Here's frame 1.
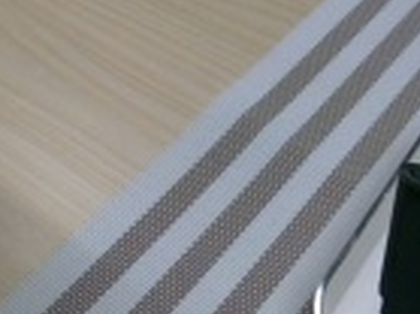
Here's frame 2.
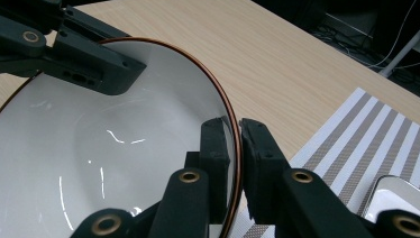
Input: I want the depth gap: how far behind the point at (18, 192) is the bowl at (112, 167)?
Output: 3.2cm
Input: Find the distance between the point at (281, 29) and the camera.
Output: 50.2cm
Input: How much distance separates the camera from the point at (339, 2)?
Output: 202.5cm
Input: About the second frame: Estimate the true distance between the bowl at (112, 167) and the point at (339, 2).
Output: 241.3cm
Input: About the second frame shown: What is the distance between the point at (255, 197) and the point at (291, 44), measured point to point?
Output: 45.3cm
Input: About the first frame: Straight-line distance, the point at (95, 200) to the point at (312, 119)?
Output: 11.0cm
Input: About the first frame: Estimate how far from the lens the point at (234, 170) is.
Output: 29.0cm
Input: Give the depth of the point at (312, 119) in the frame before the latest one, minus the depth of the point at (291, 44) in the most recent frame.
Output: -15.1cm
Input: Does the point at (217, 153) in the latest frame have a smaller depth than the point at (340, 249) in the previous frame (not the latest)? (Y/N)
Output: Y
